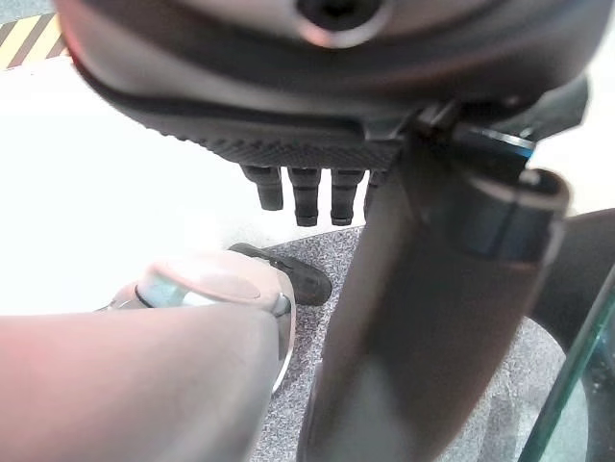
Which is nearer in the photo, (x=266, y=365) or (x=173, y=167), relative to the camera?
(x=266, y=365)

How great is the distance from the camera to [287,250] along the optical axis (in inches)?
22.49

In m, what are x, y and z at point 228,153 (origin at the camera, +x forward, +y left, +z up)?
(0.079, 0.025, 0.025)

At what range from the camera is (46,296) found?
0.508 metres

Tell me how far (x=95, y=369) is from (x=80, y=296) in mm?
542

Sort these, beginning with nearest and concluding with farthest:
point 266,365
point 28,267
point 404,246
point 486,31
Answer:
point 486,31 → point 404,246 → point 266,365 → point 28,267

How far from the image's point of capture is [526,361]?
637 millimetres

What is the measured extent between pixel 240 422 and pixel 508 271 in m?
0.121

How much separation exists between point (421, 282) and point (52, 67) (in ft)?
2.522

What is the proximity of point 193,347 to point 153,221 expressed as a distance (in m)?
0.485

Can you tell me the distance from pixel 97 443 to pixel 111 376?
0.070ft

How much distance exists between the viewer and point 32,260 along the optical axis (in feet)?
1.664

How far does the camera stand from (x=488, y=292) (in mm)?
63

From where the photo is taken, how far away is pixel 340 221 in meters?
0.176

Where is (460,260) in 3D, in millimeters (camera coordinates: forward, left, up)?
(61, -29, -3)

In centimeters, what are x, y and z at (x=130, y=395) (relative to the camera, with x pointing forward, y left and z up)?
(9.9, 6.5, -5.1)

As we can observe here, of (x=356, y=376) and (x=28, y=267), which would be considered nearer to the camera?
(x=356, y=376)

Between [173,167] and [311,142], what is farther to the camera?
[173,167]

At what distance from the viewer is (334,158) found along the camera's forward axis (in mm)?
78

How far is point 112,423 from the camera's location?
90 mm

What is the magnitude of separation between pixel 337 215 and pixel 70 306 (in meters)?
0.578

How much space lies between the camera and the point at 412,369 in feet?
0.245

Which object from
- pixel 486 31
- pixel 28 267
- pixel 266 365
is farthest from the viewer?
pixel 28 267
